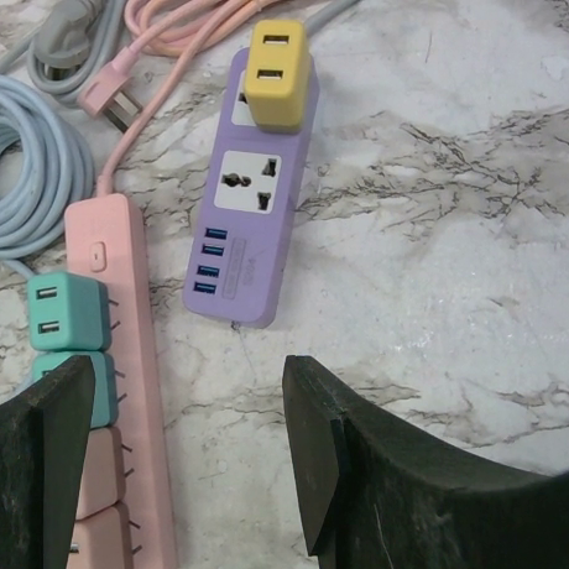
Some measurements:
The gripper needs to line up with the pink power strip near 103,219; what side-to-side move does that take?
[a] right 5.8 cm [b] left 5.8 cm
b
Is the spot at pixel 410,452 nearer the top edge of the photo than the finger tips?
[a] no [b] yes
a
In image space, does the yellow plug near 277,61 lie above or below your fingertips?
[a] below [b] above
b
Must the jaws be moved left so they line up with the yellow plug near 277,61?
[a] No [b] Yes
a
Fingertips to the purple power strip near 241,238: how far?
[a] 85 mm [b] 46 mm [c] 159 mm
c
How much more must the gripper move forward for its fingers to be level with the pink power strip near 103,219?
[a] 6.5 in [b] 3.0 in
a
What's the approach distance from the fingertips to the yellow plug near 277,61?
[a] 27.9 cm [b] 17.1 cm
b
